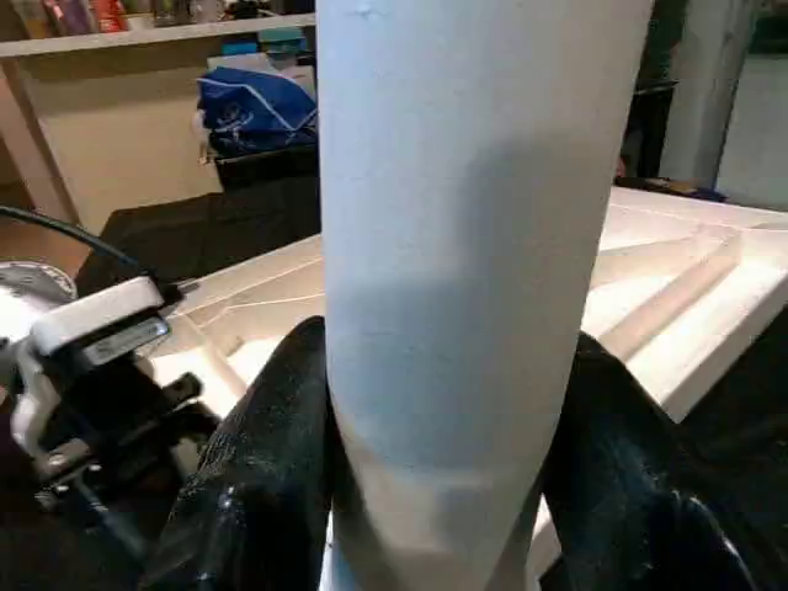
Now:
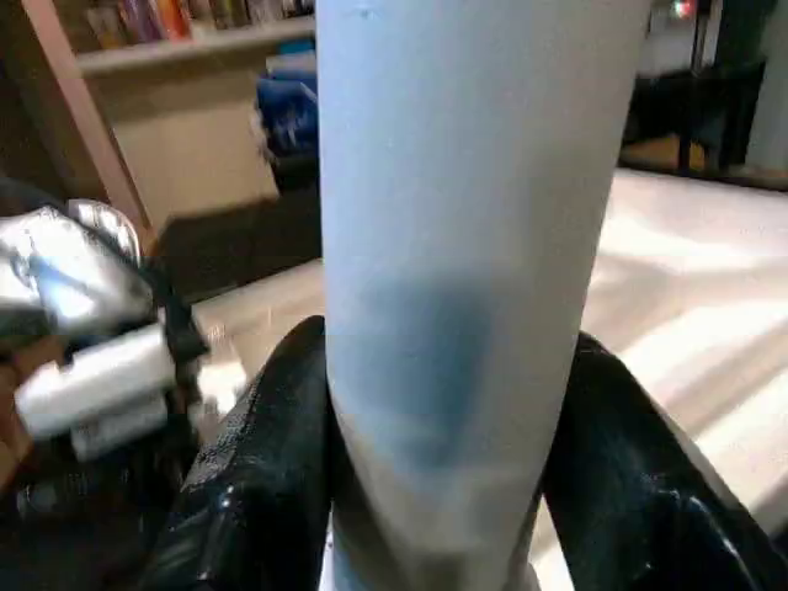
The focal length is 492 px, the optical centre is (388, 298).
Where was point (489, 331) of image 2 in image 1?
moved
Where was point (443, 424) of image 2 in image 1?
moved
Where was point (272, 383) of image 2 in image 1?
on the gripper
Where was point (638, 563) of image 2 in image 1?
on the gripper
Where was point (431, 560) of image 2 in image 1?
moved
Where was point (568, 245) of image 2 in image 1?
on the gripper
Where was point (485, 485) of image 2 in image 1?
on the gripper
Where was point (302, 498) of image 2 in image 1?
on the gripper
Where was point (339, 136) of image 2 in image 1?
on the gripper
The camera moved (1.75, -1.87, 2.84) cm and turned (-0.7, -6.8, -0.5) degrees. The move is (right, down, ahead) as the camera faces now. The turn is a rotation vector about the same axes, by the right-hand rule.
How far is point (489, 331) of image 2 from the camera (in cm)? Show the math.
Match in image 1: it moved, so can't triangulate
Depth by eye ≈ 6.4 cm
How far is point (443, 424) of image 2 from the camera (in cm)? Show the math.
Match in image 1: it moved, so can't triangulate
Depth by eye ≈ 7.0 cm
